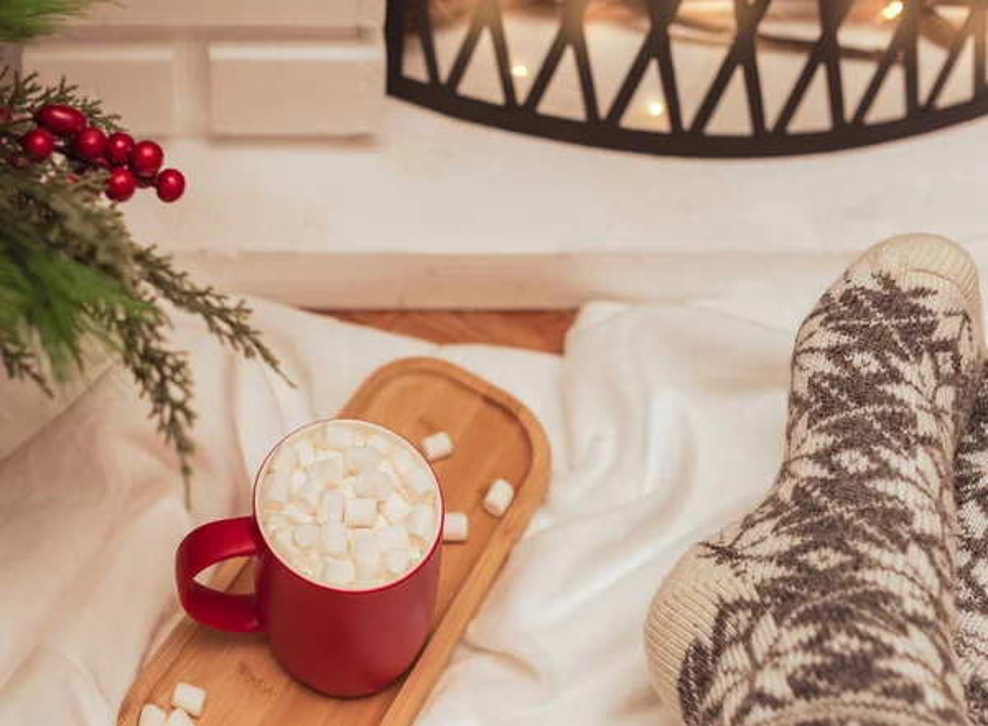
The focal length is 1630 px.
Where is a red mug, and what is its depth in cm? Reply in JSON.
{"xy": [313, 608], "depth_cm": 73.3}
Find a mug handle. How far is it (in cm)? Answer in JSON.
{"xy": [208, 555], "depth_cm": 73.8}
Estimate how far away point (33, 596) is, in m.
0.807
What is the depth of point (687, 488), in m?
0.913
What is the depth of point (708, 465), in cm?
92.4
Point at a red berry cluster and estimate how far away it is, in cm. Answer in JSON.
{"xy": [102, 153], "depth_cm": 68.0}
